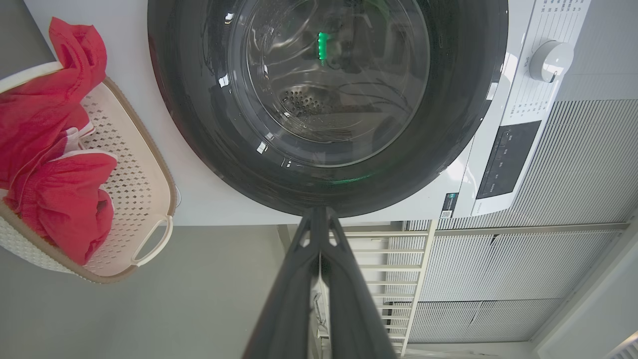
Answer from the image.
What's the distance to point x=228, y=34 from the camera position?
About 389 mm.
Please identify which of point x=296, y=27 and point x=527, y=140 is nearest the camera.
Point x=296, y=27.
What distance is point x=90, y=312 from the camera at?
About 454 mm.
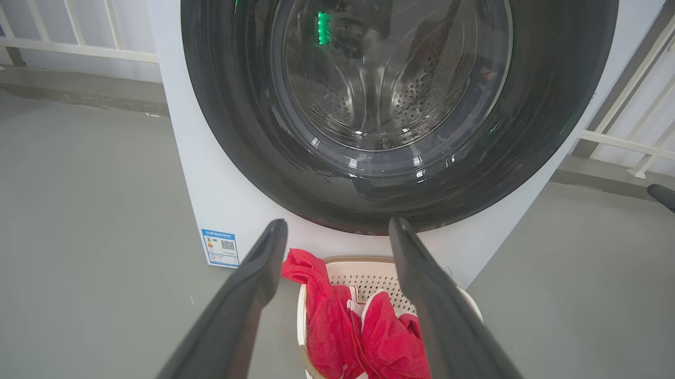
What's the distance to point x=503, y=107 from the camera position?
About 357 mm.
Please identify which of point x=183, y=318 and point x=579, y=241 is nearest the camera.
Point x=183, y=318.
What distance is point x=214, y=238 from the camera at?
About 512 mm.
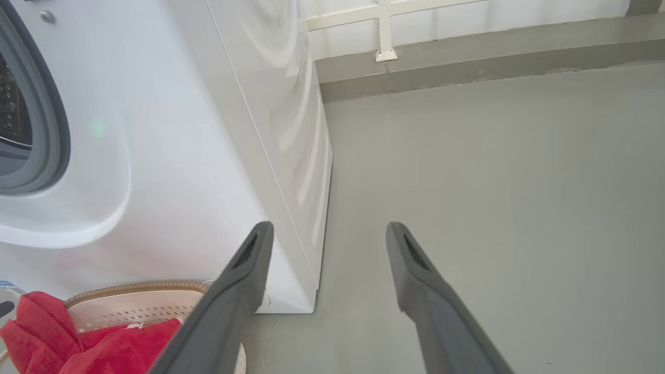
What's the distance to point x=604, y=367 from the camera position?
About 341 mm.
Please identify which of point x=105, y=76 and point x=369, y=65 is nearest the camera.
Point x=105, y=76.
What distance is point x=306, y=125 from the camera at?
About 498 mm.
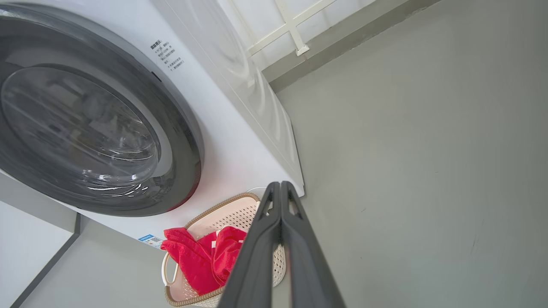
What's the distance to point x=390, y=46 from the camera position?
About 900 mm.
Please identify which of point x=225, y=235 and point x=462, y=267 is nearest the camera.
Point x=462, y=267.
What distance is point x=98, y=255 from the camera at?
About 1177 mm.
